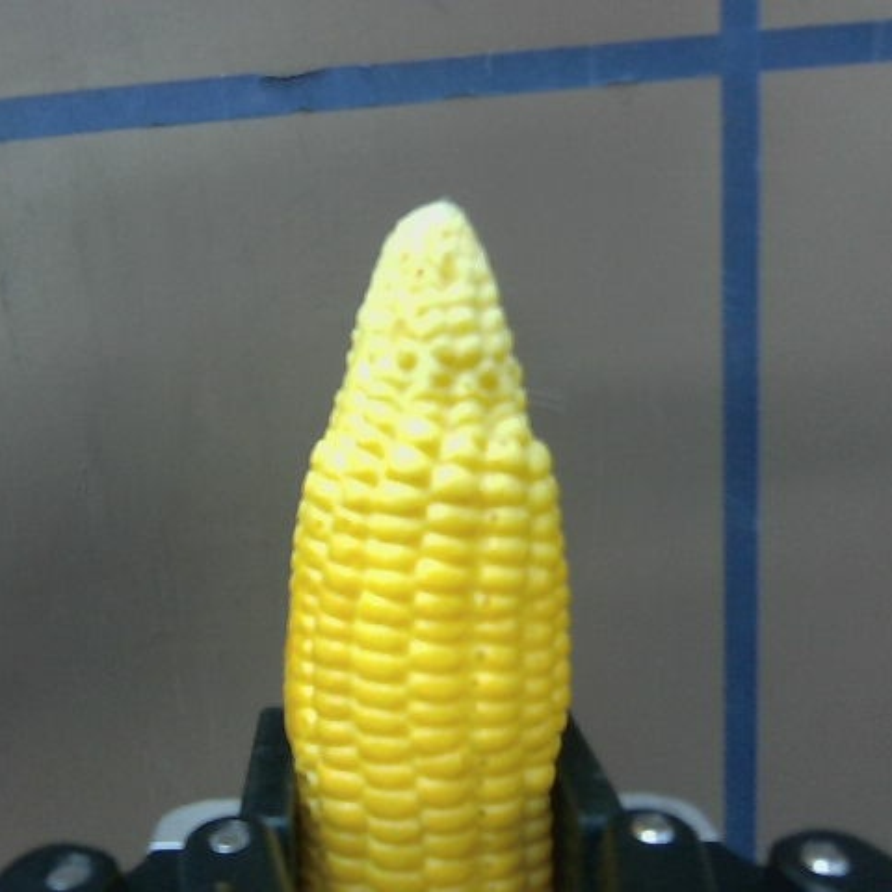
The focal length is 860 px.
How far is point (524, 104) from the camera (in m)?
0.214
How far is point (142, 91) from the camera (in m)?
0.211
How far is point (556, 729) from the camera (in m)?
0.128
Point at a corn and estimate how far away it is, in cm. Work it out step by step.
Location: (426, 593)
Endpoints: (292, 546), (565, 546)
Size in pixels = 565 - 292 = 273 px
True size ≈ 4.1 cm
Depth = focal length * true size / size in pixels = 860 * 4.1 / 273 = 12.9 cm
